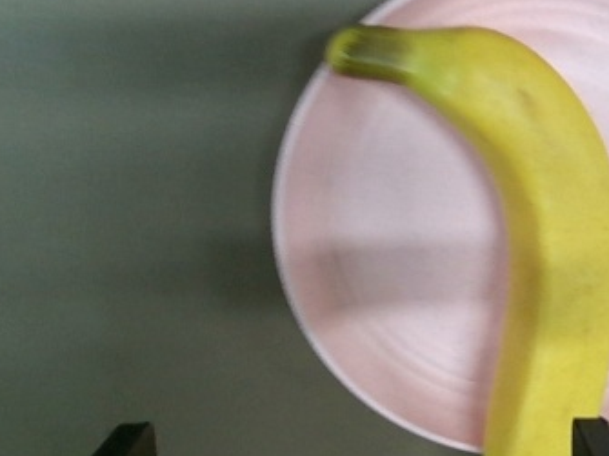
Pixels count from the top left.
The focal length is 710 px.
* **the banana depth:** 0.240 metres
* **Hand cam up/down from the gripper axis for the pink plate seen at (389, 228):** up
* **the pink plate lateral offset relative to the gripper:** right by 0.003 metres
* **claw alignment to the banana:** right by 0.044 metres, up by 0.076 metres
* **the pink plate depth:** 0.283 metres
